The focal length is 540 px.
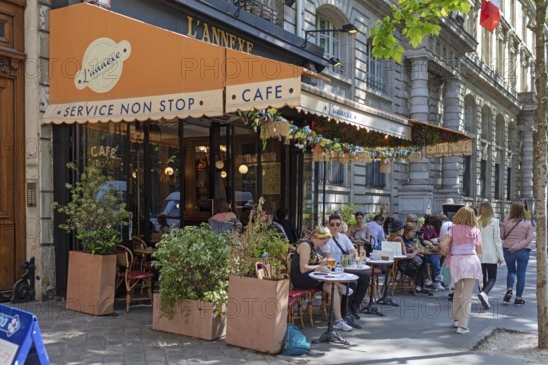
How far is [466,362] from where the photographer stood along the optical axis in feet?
19.1

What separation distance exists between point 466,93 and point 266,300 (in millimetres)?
26590

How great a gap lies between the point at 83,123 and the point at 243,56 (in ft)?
8.94

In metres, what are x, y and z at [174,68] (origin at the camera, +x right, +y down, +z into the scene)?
(-1.29, -1.47, 6.94)

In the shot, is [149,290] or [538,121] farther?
[149,290]

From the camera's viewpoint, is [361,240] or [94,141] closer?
[94,141]

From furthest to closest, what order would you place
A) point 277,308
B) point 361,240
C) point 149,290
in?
point 361,240
point 149,290
point 277,308

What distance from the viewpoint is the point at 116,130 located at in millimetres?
8741

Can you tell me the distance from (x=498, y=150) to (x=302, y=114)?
1219 inches

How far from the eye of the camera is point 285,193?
12971 millimetres

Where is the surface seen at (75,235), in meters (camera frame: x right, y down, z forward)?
(-2.89, 0.77, 7.85)

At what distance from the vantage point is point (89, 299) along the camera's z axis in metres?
7.29

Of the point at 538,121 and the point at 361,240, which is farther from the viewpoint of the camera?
the point at 361,240

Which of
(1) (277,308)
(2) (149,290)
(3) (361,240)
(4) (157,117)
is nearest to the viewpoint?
(1) (277,308)

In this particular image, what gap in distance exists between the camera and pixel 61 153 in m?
7.89

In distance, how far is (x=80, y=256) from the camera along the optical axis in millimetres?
7417

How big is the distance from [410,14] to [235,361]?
197 inches

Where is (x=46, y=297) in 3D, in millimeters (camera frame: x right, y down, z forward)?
(-3306, 1671, 7853)

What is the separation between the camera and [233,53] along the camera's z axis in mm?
6642

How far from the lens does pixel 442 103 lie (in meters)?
27.0

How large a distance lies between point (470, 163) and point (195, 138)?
23.2 metres

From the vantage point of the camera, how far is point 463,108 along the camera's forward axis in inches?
1119

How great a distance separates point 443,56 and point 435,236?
16761 millimetres
